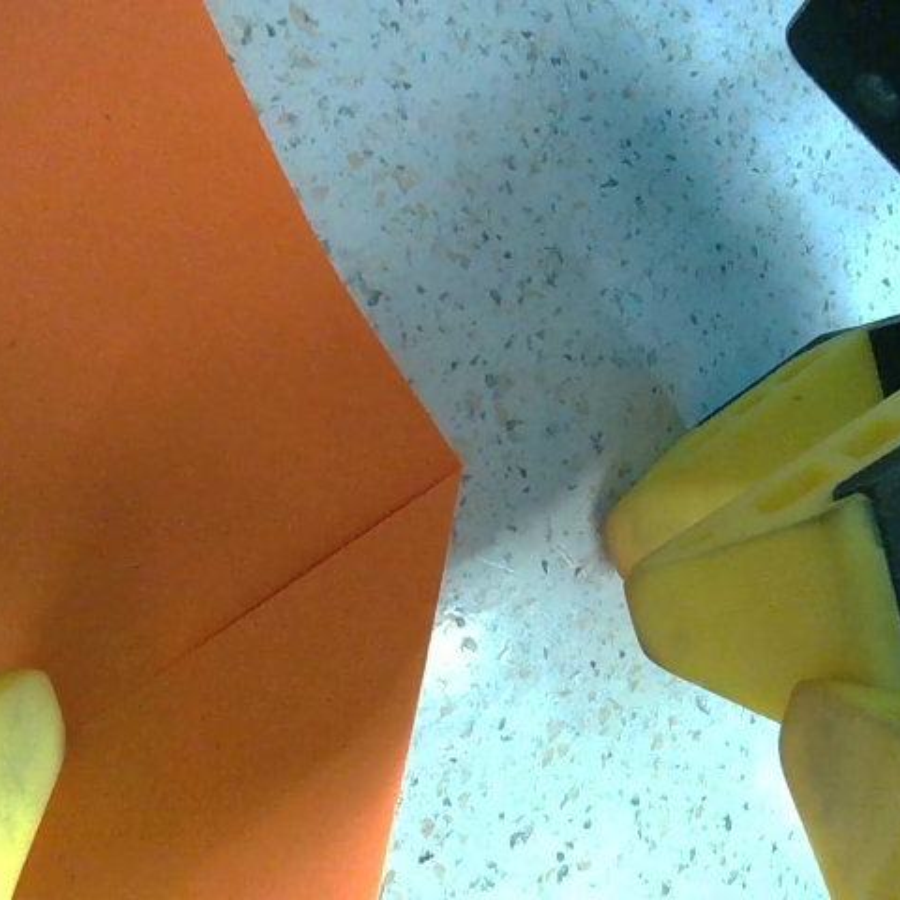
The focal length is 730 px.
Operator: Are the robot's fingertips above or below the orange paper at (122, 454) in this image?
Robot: Below
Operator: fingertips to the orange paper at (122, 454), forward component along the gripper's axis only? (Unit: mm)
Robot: 20 millimetres
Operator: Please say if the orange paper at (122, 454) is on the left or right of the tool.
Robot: Left
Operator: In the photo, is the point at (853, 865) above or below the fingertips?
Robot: Below
